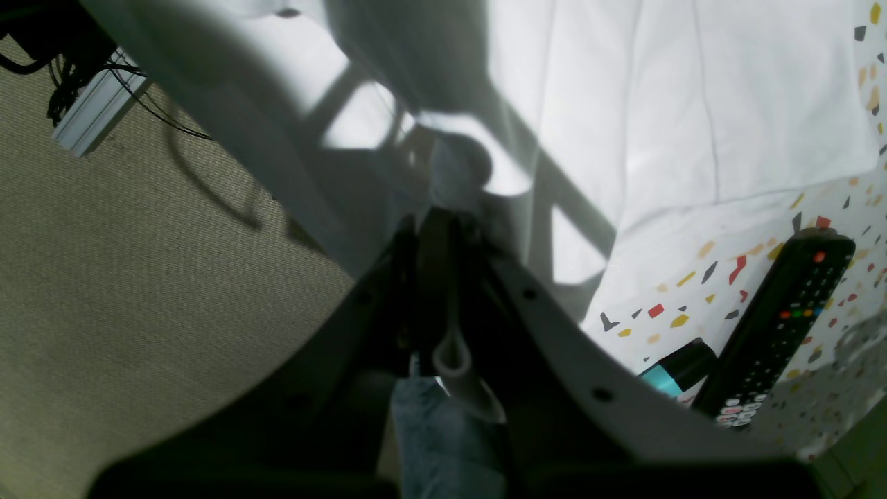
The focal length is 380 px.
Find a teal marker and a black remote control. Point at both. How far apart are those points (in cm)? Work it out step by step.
Teal marker: pixel (675, 371), depth: about 24.3 cm
Black remote control: pixel (776, 326), depth: about 24.7 cm
Gap in the image plane: about 7.5 cm
Depth gap = 24.7 - 24.3 = 0.4 cm
Distance = sqrt(gap in the image plane^2 + depth gap^2) = sqrt(7.5^2 + 0.4^2) = 7.5 cm
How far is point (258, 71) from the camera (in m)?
0.127
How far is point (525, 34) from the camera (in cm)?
13.6
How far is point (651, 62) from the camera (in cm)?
16.3
